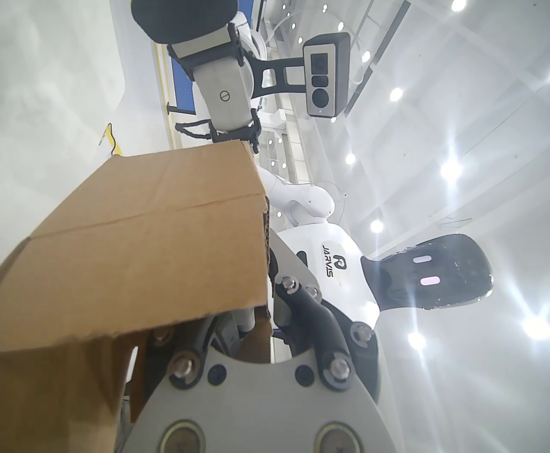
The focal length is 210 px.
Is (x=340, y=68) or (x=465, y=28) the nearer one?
(x=340, y=68)

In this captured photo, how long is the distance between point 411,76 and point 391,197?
2.252 meters

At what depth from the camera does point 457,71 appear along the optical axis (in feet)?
9.509

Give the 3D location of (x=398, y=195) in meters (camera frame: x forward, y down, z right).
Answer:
(4.011, -0.699, 2.693)

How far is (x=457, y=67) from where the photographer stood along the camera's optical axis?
2884 mm

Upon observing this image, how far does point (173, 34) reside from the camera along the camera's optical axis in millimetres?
119

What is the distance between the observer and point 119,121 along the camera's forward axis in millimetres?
1668

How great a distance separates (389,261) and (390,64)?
5.268m

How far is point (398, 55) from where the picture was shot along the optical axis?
367.5cm

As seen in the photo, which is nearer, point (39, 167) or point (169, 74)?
point (39, 167)

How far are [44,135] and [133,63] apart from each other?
2271 millimetres

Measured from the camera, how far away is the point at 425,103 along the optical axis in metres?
3.450

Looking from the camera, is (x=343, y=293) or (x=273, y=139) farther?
(x=273, y=139)

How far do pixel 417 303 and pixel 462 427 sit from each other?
4.153 m

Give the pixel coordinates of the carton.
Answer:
(142, 253)

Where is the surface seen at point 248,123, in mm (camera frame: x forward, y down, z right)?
(189, -99, -13)

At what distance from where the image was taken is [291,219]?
25.68 inches

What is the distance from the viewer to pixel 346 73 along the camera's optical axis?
183 millimetres
